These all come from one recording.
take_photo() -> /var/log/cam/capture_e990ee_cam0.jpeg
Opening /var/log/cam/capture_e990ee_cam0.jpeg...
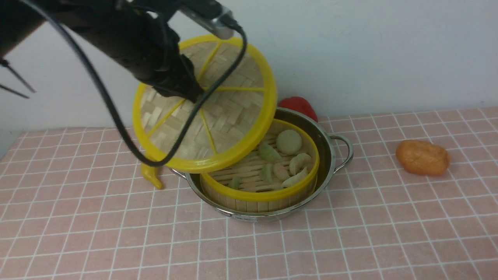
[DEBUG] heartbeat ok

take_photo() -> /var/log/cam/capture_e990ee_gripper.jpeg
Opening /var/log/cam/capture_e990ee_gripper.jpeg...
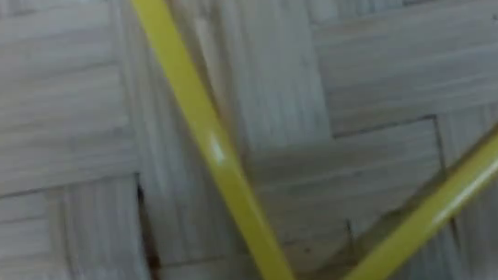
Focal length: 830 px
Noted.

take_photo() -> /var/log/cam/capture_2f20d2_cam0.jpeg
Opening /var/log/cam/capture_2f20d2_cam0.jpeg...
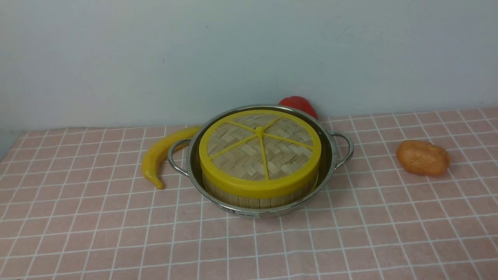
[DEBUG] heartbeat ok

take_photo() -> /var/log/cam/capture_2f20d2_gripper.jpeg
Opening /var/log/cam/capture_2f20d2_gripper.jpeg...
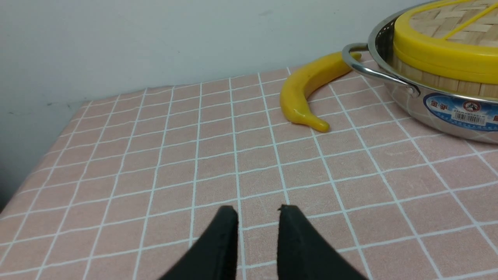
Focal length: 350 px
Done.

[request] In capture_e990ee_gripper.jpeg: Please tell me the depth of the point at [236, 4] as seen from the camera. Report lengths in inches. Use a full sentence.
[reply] The point at [236, 4] lies at roughly 5.2 in from the camera.
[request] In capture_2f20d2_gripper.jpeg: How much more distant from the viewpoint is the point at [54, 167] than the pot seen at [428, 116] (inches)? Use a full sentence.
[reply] The front-to-back separation from the pot seen at [428, 116] back to the point at [54, 167] is 4.1 in.
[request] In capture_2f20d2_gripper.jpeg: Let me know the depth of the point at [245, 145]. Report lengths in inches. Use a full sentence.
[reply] The camera sees the point at [245, 145] at a depth of 16.3 in.
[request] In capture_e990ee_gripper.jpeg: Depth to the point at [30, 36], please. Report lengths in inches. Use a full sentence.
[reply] The point at [30, 36] lies at roughly 5.3 in from the camera.
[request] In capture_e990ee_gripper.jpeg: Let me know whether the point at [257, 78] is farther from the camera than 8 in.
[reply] no
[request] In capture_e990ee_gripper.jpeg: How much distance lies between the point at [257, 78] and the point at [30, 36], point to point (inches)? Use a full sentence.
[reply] The segment joining the point at [257, 78] and the point at [30, 36] has a length of 1.4 in.
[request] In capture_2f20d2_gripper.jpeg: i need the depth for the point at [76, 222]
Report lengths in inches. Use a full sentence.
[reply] Measured from the camera, the point at [76, 222] is 14.1 in away.
